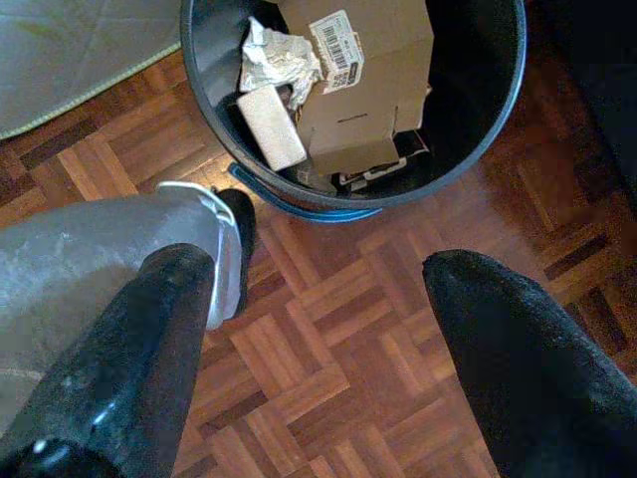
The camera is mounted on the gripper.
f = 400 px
the small pale block at x=271, y=126 real width (inches): 1.6
the small pale block at x=271, y=126 max extent (inches): 3.2
front-most of the small pale block at x=271, y=126, the round black bin at x=497, y=119: round black bin
the cardboard box at x=362, y=90 distance from lens (inches): 17.3
